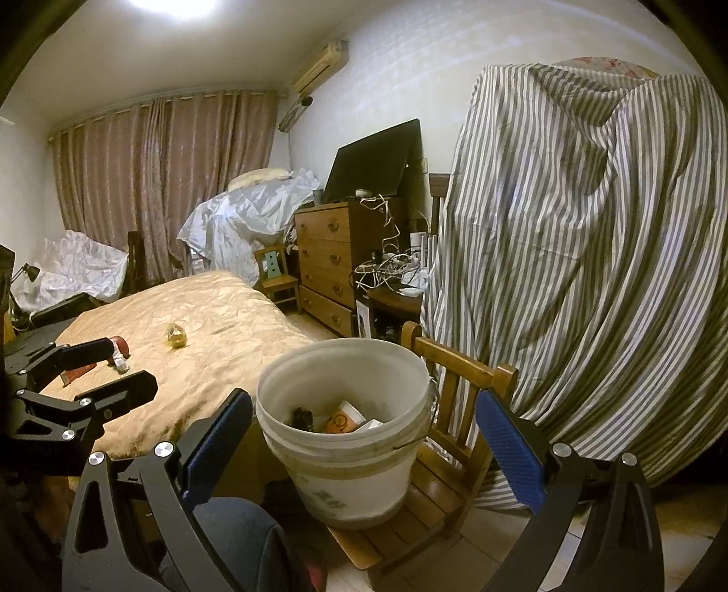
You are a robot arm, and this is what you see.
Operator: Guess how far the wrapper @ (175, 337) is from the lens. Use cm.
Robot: Approximately 56.8 cm
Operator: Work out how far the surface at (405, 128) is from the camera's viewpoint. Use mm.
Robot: Approximately 1364 mm
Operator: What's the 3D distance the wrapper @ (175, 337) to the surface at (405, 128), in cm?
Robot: Approximately 154.1 cm
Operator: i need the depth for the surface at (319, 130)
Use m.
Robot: Approximately 2.134 m
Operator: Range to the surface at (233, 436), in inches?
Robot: Approximately 3.7 in
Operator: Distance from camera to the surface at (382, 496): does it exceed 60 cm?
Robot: No
